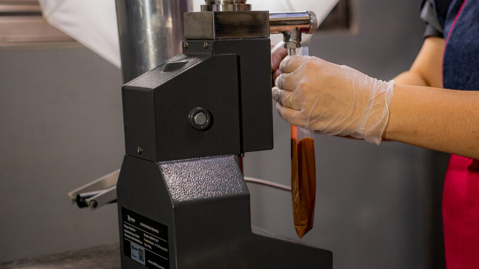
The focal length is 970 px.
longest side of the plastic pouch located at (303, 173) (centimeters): 22.6
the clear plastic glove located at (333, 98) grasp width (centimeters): 8.6
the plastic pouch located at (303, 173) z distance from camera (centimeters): 116.1
